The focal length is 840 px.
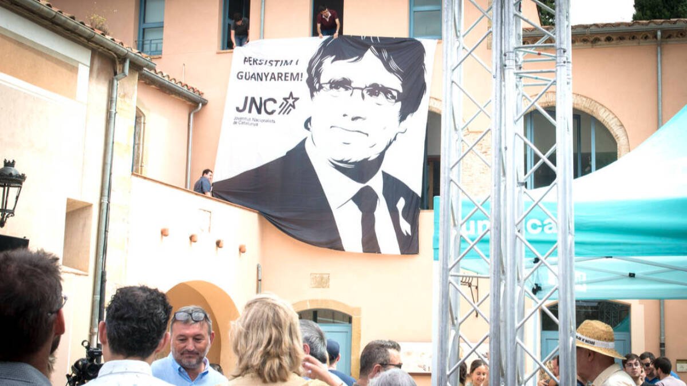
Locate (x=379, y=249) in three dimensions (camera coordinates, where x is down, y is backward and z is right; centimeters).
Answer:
(106, -1578, 67)

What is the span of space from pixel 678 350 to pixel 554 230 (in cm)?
891

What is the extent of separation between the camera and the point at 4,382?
6.77ft

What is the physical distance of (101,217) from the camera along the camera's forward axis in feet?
36.4

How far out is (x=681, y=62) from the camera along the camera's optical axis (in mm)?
15852

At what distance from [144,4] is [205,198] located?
21.8 feet

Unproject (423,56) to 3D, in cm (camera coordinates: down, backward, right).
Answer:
(-261, -1617, 153)

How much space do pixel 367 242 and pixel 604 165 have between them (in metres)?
4.85

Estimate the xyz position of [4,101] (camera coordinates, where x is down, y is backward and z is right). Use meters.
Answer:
(-1.03, -9.52, -3.82)

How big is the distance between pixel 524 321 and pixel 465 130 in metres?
10.3

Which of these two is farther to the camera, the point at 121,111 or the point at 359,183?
the point at 359,183

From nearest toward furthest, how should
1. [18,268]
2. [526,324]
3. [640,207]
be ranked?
1. [18,268]
2. [640,207]
3. [526,324]

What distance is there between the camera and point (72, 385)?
5949 mm

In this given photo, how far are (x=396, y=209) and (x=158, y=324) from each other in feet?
42.0

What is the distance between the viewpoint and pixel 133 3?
1839 cm

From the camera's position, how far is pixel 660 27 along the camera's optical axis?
51.5 ft

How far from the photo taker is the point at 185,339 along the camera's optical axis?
471 cm

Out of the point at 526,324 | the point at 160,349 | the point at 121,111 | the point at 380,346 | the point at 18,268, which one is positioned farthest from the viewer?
the point at 526,324

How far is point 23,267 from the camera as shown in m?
2.15

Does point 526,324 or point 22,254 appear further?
point 526,324

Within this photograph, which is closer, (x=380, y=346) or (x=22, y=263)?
(x=22, y=263)

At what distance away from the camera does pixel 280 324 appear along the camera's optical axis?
10.6 feet

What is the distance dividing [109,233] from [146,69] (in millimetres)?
4266
